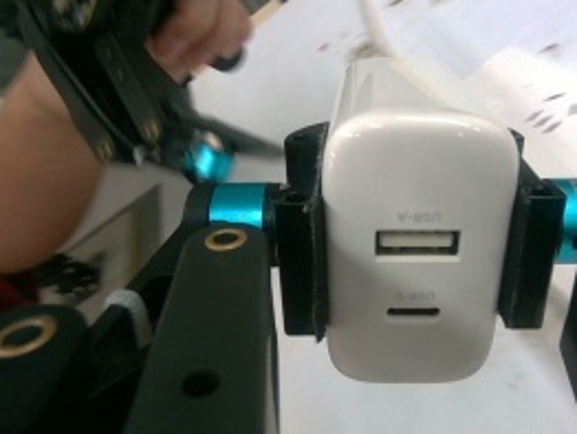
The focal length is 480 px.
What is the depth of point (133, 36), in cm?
18.4
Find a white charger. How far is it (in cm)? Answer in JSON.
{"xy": [421, 159], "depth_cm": 8.2}
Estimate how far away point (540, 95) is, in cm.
24.6
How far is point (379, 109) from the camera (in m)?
0.084
